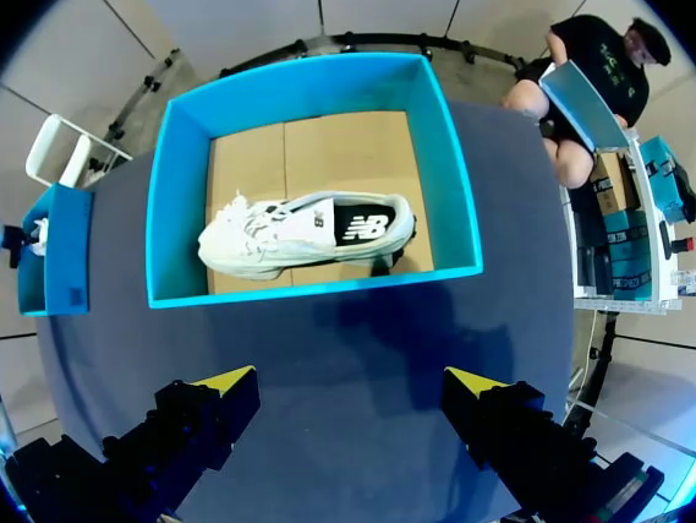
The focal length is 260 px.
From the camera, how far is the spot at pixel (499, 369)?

around 35.6 cm

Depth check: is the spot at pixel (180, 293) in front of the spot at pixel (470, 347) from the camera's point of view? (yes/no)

yes

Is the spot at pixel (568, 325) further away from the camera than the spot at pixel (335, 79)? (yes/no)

yes

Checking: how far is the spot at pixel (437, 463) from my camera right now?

around 34.0 cm

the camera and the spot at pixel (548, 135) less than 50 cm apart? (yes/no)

no

